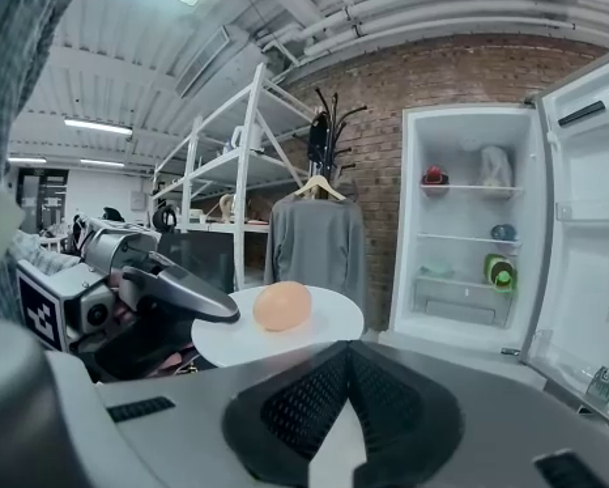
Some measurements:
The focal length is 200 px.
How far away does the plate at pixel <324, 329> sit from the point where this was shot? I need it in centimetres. 17.0 centimetres
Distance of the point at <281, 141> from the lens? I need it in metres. 1.834 metres
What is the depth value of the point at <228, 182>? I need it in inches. 71.4 inches
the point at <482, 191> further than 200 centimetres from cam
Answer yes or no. No
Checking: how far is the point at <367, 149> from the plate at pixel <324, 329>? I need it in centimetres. 139.4 centimetres
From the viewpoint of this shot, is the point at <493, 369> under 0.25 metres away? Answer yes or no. No
